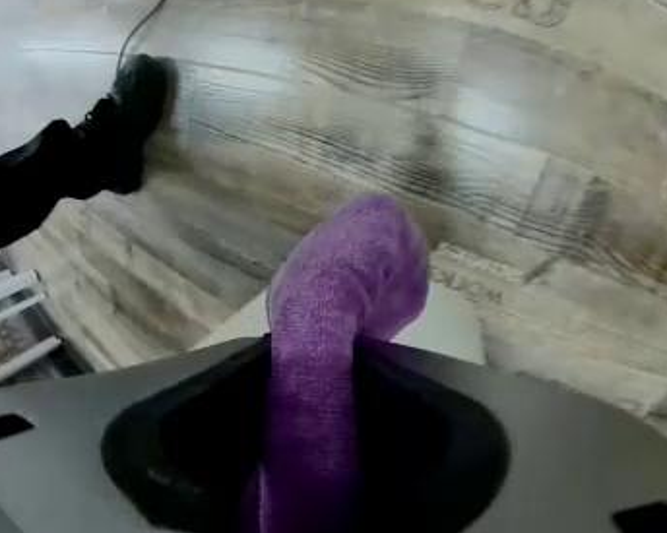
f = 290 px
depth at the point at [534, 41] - 7.9 inches
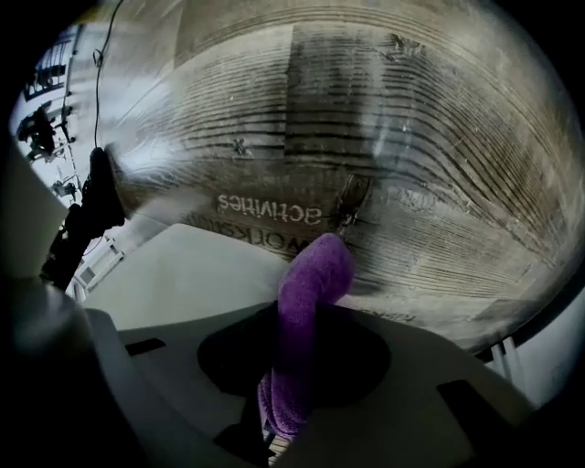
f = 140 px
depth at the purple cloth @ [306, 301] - 3.4 inches
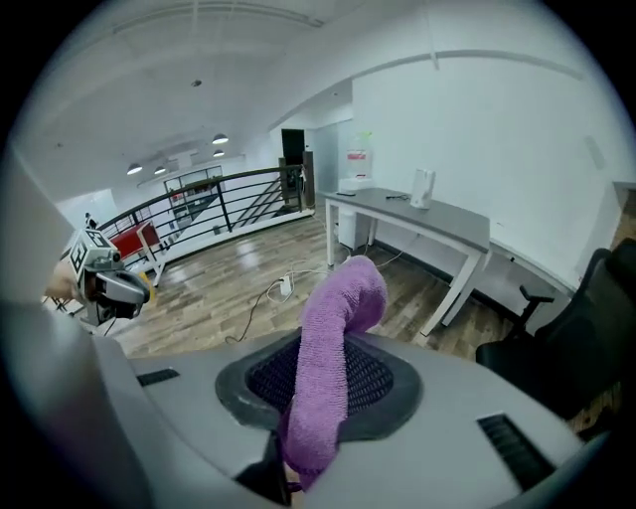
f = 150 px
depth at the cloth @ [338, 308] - 3.7 inches
